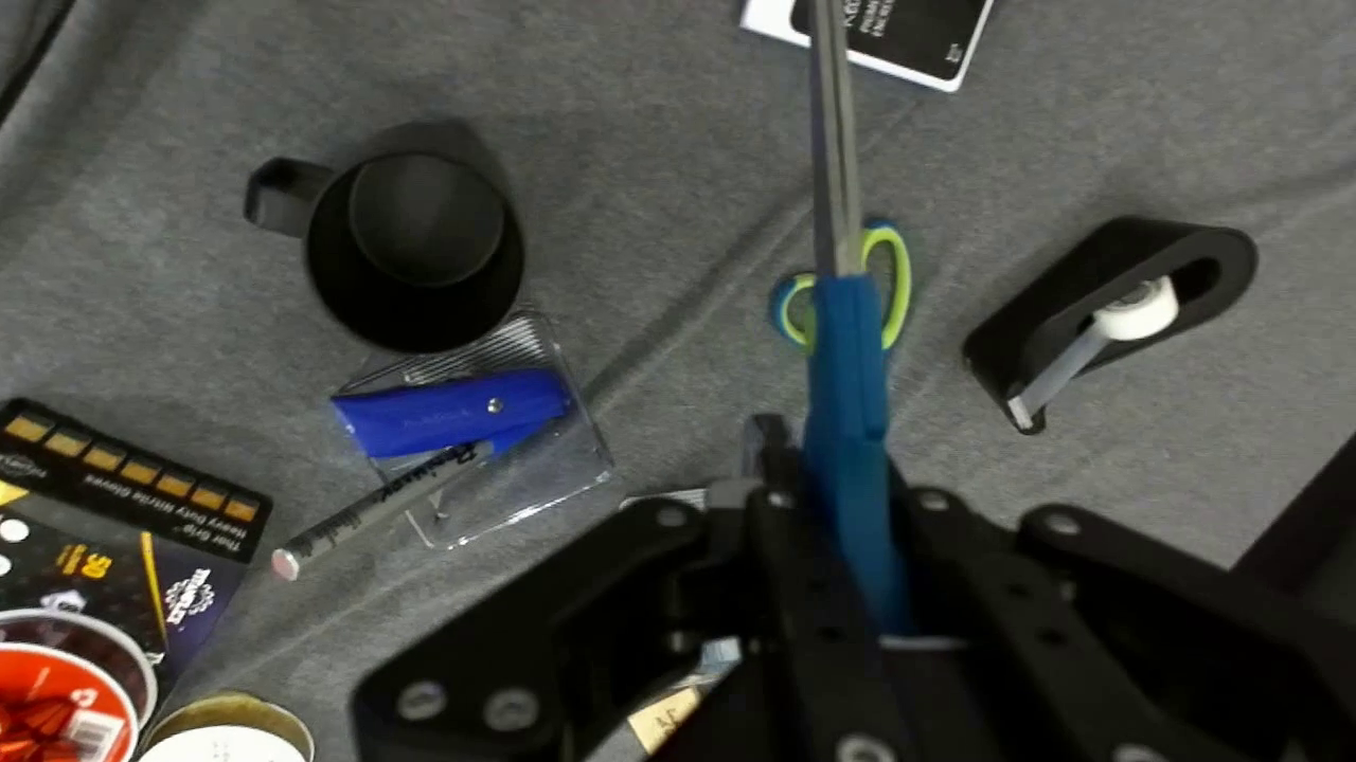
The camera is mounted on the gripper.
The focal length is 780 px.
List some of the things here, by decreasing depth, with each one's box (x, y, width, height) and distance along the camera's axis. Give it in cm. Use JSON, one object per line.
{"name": "clear plastic tray", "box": [338, 308, 275, 241], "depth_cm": 46.7}
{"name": "black tape dispenser", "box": [964, 217, 293, 217], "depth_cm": 44.5}
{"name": "green and blue scissors", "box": [770, 221, 141, 130], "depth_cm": 43.8}
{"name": "black mug", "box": [245, 122, 279, 231], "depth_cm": 36.9}
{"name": "gray marker", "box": [272, 440, 224, 141], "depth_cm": 35.5}

